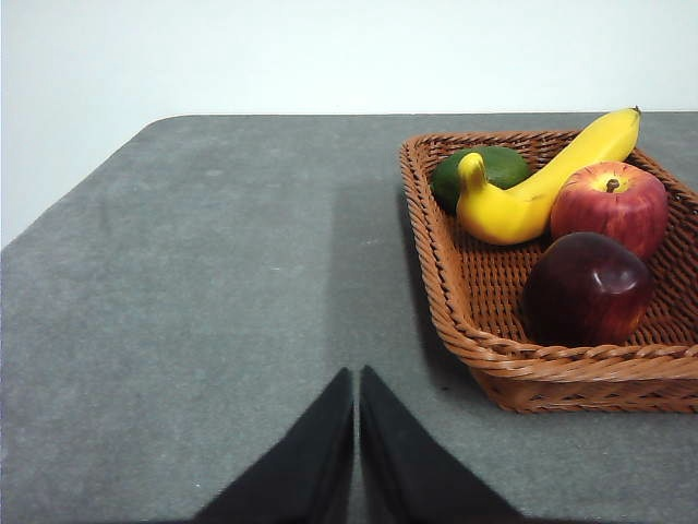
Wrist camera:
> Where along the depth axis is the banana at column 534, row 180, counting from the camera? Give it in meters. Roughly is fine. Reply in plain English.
0.37 m or so.
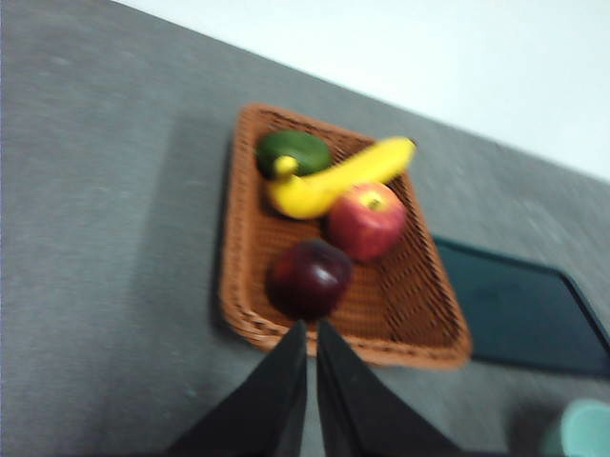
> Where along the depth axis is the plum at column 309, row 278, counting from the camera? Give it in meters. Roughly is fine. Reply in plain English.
0.32 m or so.
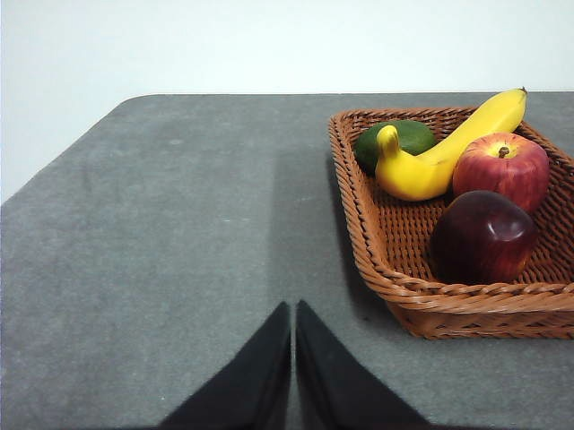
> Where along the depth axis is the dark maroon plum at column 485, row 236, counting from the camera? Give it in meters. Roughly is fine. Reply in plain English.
0.25 m or so.
